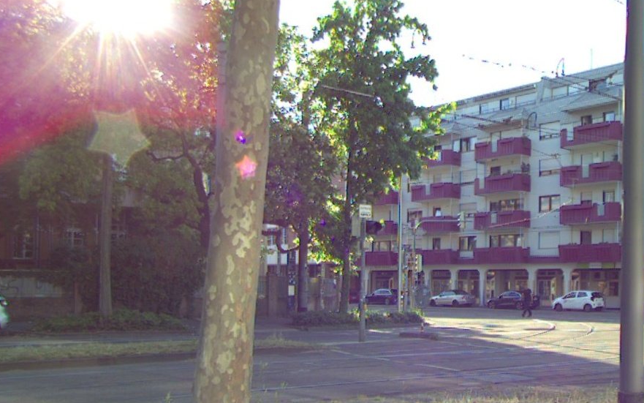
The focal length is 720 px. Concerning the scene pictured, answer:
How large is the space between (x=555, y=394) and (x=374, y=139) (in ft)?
67.3

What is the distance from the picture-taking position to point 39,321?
2200cm

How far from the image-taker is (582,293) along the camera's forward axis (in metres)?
49.9

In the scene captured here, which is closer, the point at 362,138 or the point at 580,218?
the point at 362,138

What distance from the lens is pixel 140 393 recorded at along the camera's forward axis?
978 centimetres

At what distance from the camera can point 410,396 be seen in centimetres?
842

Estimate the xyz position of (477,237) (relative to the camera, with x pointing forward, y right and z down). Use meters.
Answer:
(60.49, 13.25, 2.90)

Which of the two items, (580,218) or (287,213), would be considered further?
(580,218)

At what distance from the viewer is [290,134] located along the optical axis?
2750 cm

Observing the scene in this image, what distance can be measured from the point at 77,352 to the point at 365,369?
5.33 meters

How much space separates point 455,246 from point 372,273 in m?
16.0

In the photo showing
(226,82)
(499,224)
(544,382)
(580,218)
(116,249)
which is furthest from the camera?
(499,224)

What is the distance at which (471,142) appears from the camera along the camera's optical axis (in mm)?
59552

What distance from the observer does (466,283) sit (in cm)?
6600

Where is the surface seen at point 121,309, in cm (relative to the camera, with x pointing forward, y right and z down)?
(2297, -627, 330)

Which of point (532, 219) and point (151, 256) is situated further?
point (532, 219)

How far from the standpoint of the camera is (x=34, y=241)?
43865 millimetres

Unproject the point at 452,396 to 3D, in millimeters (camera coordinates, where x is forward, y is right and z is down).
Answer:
(7715, 1448, 2056)

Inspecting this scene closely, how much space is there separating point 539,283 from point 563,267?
5.89 m

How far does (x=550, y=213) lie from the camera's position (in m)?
55.0

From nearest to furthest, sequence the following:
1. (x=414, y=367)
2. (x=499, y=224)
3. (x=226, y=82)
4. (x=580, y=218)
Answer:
1. (x=226, y=82)
2. (x=414, y=367)
3. (x=580, y=218)
4. (x=499, y=224)

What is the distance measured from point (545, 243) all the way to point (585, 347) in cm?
4032

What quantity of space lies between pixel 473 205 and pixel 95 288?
132ft
